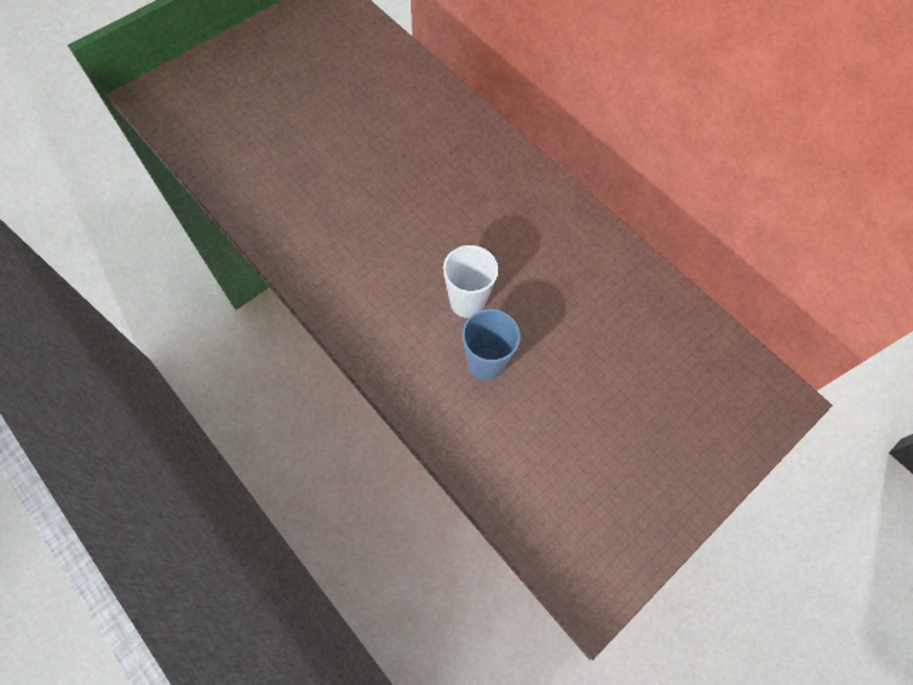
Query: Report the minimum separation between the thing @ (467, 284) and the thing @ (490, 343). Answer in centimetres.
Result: 2.9
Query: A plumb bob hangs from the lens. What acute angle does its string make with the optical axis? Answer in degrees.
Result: 24
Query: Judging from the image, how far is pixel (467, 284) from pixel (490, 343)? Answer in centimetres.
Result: 11.1
